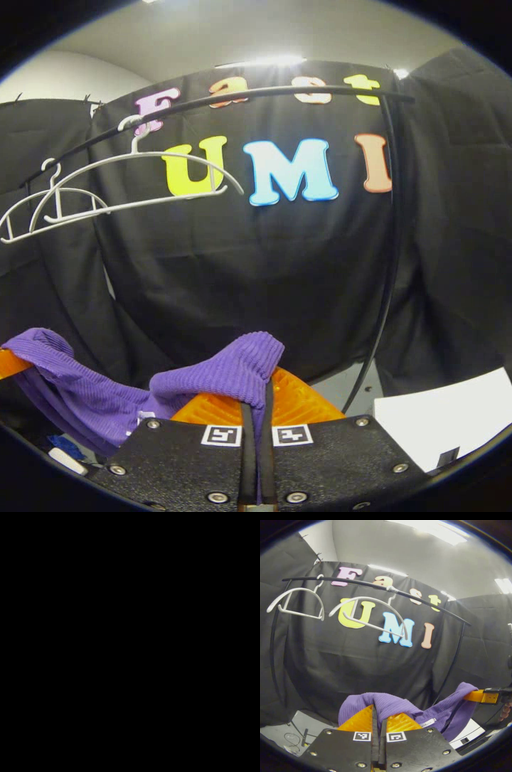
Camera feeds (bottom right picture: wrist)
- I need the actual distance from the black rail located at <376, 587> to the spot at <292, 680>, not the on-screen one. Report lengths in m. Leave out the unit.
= 1.178
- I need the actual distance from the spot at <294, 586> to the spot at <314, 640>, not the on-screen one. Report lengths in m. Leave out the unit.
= 0.672
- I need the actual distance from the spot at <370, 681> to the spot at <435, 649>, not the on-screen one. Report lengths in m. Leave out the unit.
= 0.777
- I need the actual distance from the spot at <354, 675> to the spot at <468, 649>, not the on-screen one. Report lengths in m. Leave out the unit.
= 1.255
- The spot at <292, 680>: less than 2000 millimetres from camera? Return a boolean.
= true
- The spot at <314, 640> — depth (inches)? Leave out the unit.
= 32.0
